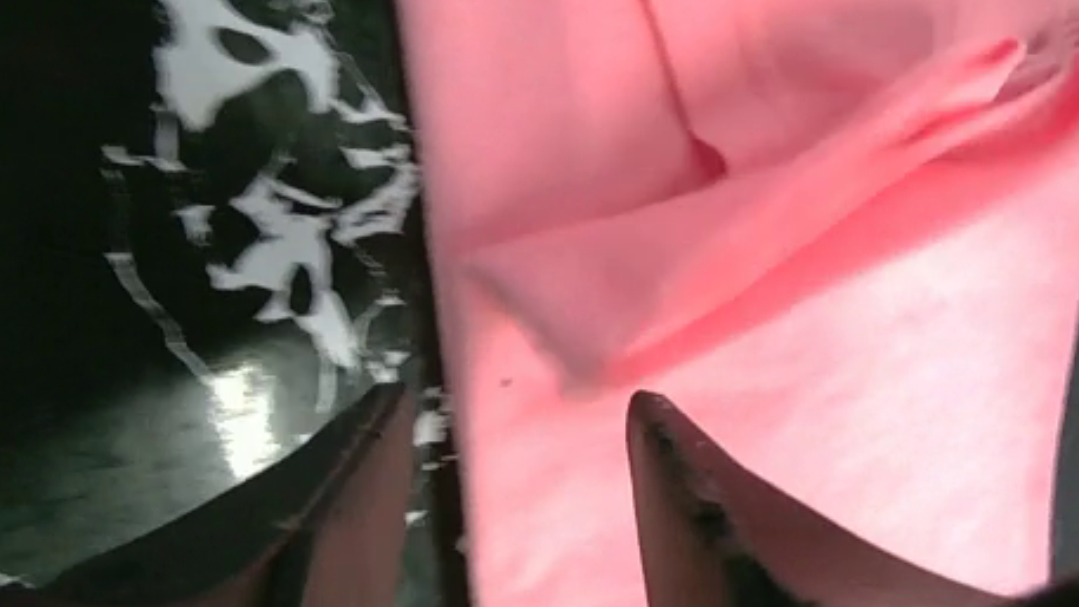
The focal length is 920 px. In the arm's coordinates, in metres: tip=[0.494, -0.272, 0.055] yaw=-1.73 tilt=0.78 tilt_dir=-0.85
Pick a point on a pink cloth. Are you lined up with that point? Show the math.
Pink cloth: pixel (770, 57)
Going straight down, the gripper lands at: (416, 341)
Offset right in the image: about 0.070 m
Offset up in the image: about 0.054 m
Image right, in the arm's axes = (cos(yaw), sin(yaw)) = (cos(-1.73), sin(-1.73)) = (-0.159, -0.987)
Image up, in the arm's axes = (-sin(yaw), cos(yaw)) = (0.987, -0.159)
Move = offset right * image right + offset up * image up = 0.070 * (-0.159, -0.987) + 0.054 * (0.987, -0.159) = (0.042, -0.078) m
Target = tip + move = (0.494, -0.272) + (0.042, -0.078) = (0.536, -0.350) m
Distance to move = sqrt(0.042^2 + (-0.078)^2) = 0.089 m
Lined up (within 0.02 m)? 0.089 >= 0.02, so no
